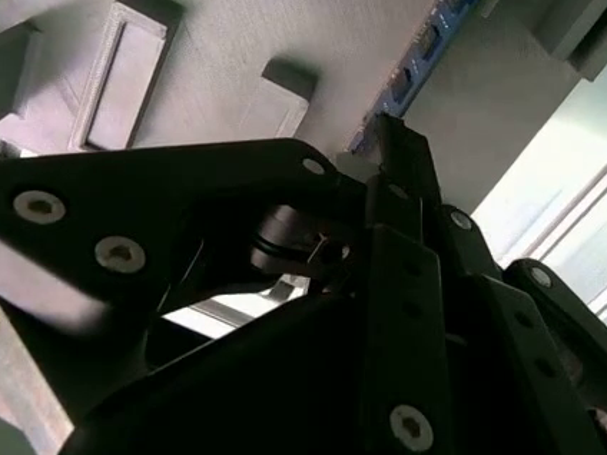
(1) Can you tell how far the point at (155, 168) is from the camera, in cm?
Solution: Maybe 9.8 cm.
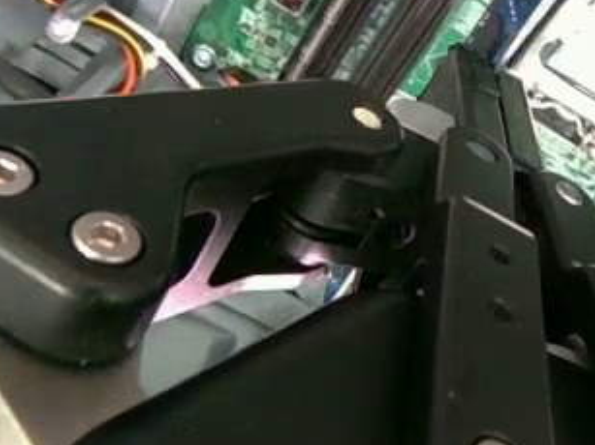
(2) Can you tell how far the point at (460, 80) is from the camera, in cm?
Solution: Maybe 15.1 cm.
